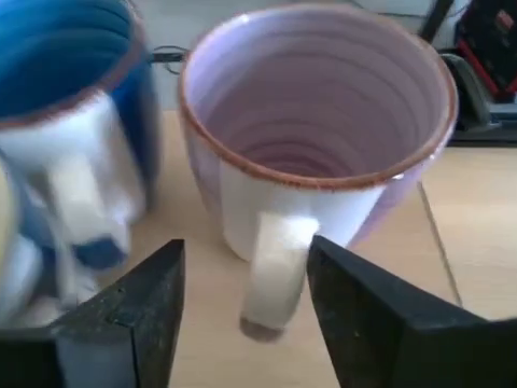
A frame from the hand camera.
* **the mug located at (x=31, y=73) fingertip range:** 13.9 cm.
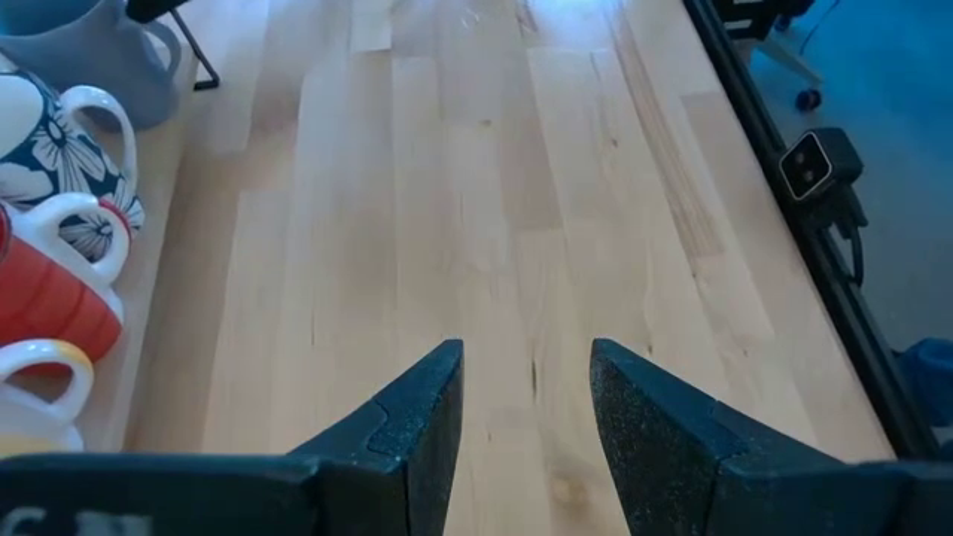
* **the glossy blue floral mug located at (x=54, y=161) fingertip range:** 32.3 cm.
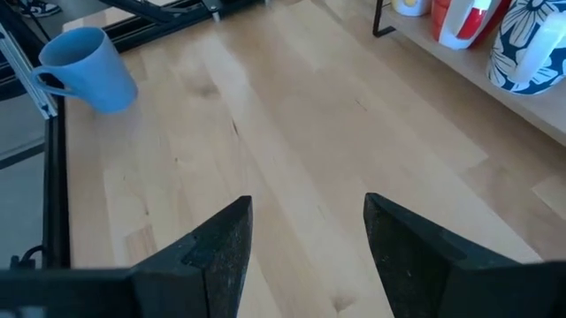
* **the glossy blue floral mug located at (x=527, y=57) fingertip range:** 29.8 cm.
